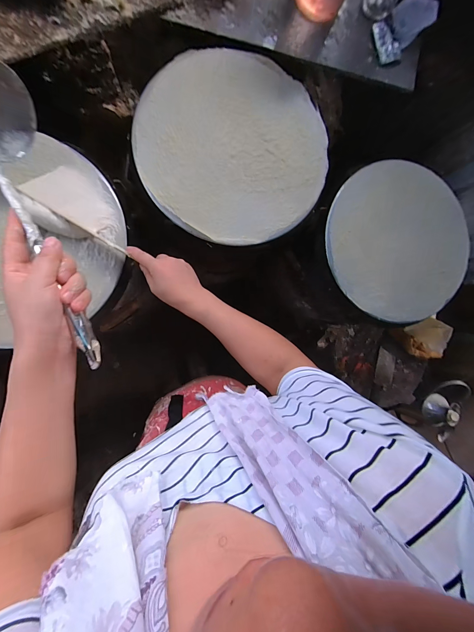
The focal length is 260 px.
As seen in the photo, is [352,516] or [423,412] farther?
[423,412]

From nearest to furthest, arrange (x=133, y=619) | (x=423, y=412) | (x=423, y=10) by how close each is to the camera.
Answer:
(x=133, y=619)
(x=423, y=10)
(x=423, y=412)

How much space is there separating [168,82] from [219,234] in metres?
0.284

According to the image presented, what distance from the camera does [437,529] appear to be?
157mm

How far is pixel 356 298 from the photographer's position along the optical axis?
0.588m

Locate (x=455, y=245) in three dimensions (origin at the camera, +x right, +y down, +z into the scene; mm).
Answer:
(482, -156, 582)

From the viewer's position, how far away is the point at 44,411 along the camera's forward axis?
0.270 meters

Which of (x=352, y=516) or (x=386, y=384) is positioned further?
(x=386, y=384)

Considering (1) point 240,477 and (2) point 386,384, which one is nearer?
(1) point 240,477

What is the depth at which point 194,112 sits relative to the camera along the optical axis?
18.88 inches

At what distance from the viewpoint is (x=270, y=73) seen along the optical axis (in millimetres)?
511

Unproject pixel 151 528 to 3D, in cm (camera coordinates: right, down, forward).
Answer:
(-6.6, 16.4, 20.4)

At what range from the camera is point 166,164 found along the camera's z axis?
0.477m

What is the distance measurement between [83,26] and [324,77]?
22.89 inches

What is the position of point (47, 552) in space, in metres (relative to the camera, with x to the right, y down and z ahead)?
(-0.178, 0.222, 0.248)

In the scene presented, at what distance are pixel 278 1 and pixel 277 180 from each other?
1.154ft

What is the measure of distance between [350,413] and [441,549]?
0.098 meters

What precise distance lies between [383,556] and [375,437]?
7.5cm

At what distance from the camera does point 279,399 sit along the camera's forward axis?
1.019ft

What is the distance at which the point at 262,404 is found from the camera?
0.937ft

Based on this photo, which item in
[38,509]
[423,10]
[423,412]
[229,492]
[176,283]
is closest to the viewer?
[229,492]

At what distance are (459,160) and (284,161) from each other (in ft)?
1.797

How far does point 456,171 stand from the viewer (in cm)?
72.4
